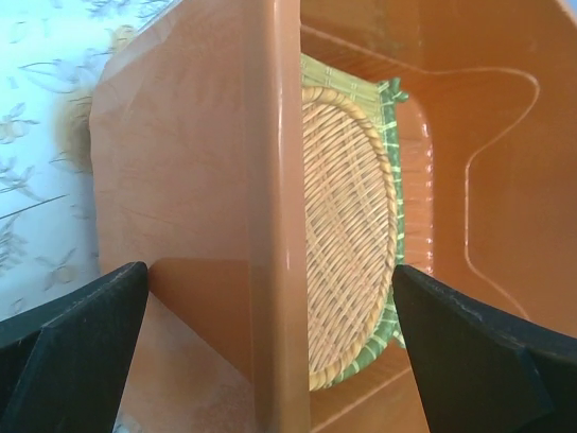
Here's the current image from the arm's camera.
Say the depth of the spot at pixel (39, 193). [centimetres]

20.3

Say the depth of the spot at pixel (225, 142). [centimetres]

10.4

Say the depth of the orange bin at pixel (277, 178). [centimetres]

8.9

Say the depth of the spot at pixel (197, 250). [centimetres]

11.8

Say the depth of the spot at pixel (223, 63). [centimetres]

10.4

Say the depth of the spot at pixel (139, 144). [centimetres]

14.5

